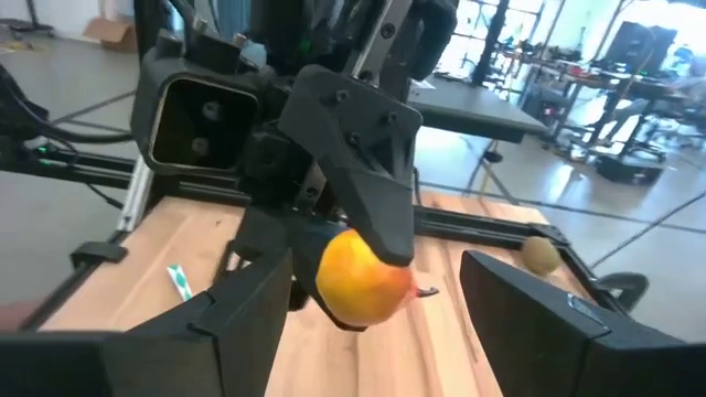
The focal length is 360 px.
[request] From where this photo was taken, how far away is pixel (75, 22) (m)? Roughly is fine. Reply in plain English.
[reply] Looks like 4.7 m.
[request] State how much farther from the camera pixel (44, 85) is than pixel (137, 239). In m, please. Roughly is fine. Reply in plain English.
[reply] 2.8 m farther.
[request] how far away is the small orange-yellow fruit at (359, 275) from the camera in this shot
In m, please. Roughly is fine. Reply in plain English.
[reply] Somewhere near 0.1 m.
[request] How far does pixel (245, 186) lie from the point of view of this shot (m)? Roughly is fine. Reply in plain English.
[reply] The camera is 0.2 m from pixel (245, 186).
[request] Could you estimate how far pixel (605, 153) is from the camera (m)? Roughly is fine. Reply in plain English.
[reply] I'd say 3.8 m.
